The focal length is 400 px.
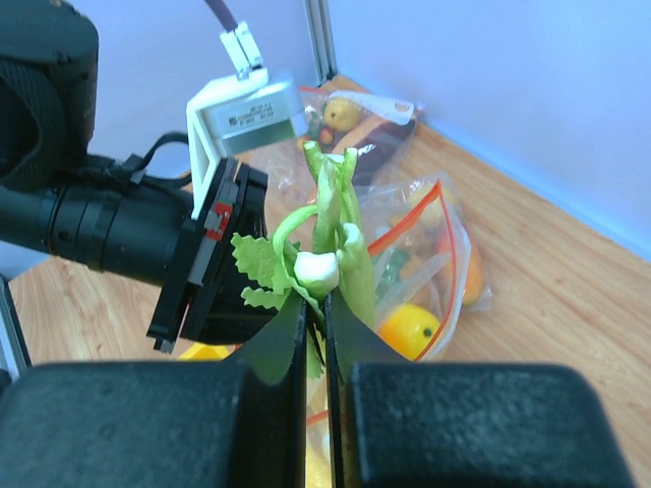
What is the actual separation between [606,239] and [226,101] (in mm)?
546

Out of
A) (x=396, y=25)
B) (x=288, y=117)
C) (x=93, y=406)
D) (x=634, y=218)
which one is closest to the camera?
(x=93, y=406)

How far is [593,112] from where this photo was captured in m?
0.45

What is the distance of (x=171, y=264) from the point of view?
0.19m

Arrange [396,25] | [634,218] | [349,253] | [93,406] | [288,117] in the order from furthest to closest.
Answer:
[396,25]
[634,218]
[288,117]
[349,253]
[93,406]

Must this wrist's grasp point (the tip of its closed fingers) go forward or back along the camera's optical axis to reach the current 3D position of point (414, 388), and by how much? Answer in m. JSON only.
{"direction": "back", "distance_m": 0.116}

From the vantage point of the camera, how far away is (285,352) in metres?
0.08

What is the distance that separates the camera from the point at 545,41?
448mm

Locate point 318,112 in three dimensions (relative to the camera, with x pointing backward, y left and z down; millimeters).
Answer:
(-667, 4, -220)

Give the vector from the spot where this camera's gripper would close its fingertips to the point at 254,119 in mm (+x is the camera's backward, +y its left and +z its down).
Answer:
(-13, 26, -71)

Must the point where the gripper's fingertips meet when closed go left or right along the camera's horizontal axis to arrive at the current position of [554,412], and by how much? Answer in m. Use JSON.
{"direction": "right", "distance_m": 0.020}

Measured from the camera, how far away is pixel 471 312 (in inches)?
19.11

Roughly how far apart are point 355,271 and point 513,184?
53.3cm

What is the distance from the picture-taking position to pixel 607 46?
1.317 ft

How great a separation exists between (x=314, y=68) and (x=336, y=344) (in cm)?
83.2

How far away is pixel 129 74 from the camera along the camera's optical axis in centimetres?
60.9

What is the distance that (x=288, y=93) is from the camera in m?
0.16

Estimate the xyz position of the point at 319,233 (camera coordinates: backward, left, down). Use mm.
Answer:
(-136, 0, -3)

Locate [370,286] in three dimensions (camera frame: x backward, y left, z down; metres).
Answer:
(-0.147, -0.018, 0.016)

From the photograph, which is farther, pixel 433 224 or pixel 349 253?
pixel 433 224

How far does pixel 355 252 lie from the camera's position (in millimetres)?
134

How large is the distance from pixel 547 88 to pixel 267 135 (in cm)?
45.8

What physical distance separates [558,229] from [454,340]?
0.720 ft

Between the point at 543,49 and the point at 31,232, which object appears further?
the point at 543,49

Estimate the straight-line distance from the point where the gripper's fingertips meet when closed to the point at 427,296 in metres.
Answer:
0.34

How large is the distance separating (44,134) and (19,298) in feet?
1.97

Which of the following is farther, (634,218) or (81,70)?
(634,218)
